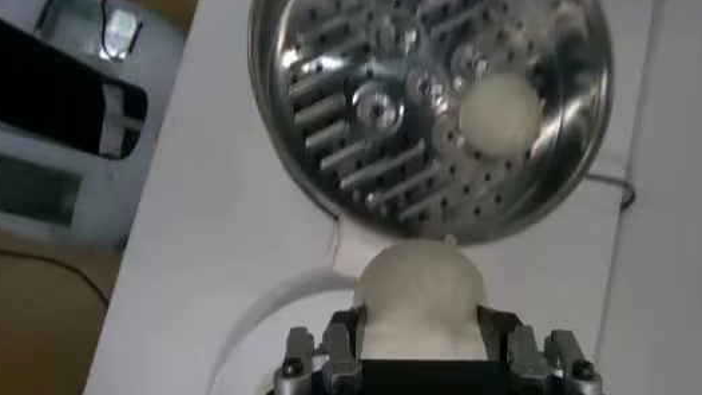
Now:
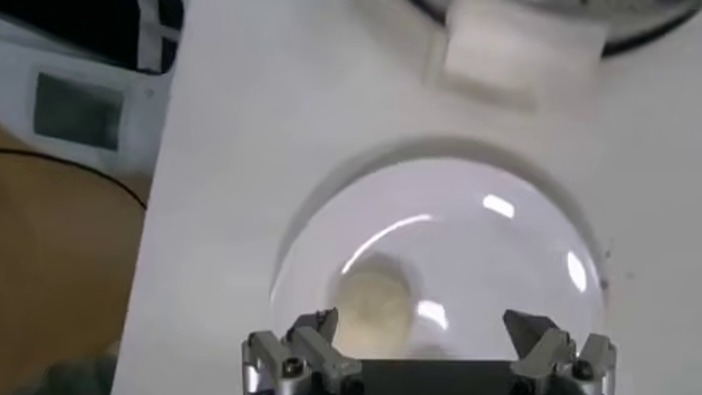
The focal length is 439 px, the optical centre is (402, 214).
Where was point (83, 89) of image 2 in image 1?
[43, 169]
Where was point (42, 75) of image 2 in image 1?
[2, 156]
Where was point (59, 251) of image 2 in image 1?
out of view
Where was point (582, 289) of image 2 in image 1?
hidden
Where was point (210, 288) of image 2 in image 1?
[154, 391]
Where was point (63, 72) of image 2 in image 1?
[24, 154]
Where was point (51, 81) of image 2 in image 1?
[11, 161]
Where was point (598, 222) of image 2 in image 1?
hidden
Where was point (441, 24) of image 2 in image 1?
[340, 222]
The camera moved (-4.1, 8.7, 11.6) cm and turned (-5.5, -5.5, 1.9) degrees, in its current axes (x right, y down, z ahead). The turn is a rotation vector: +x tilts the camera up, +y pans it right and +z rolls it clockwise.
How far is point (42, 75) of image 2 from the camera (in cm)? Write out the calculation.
Same point in image 1: (2, 156)
Lens distortion: small
With the camera's turn undone = (2, 156) rotated by (5.5, 5.5, -1.9) degrees = (66, 131)
Disparity in y = 131 − 75 = 56 px
Pixels from centre = 131 − 214 = -83 px
Depth = (focal length × move down − pixels from centre × move ahead) ÷ disparity = (439 × 8.7 − (-83) × 11.6) ÷ 56 = (3819.3 − (-962.8)) ÷ 56 = 4782.1 ÷ 56 = 85.4 cm
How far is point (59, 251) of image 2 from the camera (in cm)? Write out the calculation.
Same point in image 1: out of view, so can't triangulate
Estimated depth ≈ 109.4 cm
